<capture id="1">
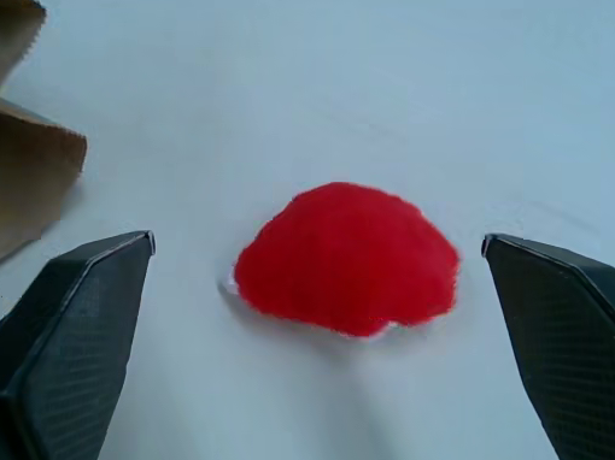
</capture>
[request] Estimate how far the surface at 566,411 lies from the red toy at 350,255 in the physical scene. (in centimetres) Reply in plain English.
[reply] ~8.5cm
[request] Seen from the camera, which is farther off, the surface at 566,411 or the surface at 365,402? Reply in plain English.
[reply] The surface at 365,402 is the farther one.
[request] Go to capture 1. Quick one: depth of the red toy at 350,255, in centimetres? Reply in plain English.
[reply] Roughly 15.3cm.
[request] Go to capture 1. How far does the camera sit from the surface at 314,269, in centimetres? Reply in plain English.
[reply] Maybe 15.4cm.
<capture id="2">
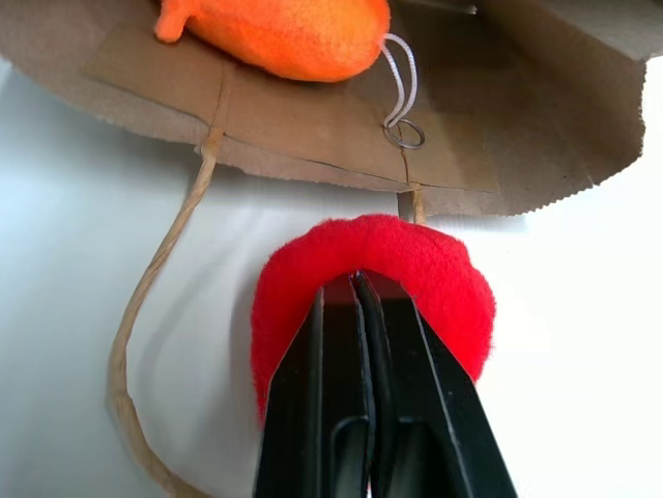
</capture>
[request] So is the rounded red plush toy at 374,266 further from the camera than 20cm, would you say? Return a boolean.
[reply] false
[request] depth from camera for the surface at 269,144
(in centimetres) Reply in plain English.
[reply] It's roughly 14.6cm from the lens.
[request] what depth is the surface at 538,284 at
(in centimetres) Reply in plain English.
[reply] Its depth is about 17.5cm.
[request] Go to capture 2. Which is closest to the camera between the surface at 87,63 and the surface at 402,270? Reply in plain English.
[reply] The nearer one is the surface at 402,270.
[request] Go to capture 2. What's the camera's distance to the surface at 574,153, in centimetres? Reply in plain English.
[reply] Maybe 16.4cm.
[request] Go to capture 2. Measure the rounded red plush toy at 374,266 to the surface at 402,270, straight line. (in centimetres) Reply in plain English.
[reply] approx 0.7cm
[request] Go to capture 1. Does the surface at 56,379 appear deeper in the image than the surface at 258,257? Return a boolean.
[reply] false
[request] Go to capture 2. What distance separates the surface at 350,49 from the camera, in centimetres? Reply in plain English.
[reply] That's 15.0cm.
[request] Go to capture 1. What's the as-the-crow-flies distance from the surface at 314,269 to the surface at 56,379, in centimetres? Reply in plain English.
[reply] It's about 10.1cm.
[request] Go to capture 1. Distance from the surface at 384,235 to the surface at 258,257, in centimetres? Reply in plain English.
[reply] Around 4.3cm, point to point.
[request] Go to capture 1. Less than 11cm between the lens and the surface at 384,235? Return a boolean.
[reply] false
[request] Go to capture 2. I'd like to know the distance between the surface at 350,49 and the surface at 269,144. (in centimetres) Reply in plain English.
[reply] 4.7cm
